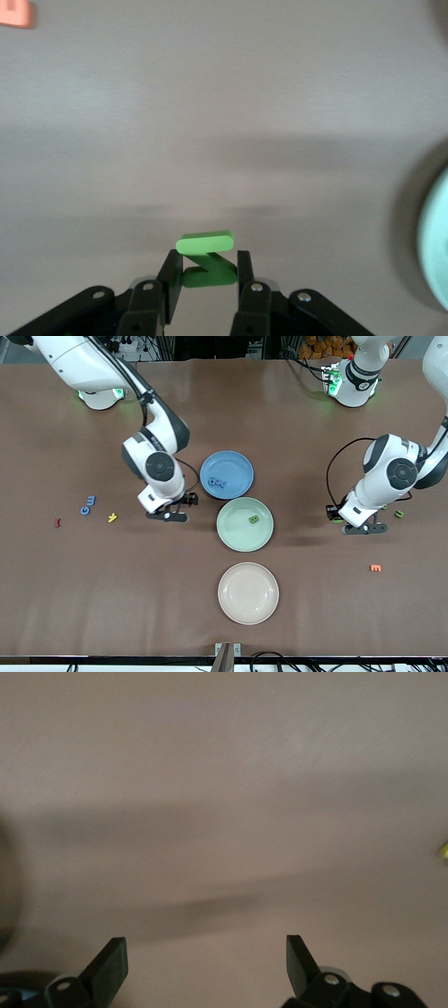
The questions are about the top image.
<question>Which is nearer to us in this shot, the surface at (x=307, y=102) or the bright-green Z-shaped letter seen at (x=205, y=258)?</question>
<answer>the bright-green Z-shaped letter seen at (x=205, y=258)</answer>
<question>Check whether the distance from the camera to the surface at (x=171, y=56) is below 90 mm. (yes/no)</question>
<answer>no</answer>
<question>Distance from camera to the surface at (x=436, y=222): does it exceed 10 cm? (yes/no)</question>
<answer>yes</answer>
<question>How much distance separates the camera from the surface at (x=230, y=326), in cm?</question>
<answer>26.2 cm</answer>
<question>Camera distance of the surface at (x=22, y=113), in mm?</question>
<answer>218 mm</answer>
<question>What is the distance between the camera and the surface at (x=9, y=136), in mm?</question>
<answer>220 mm</answer>
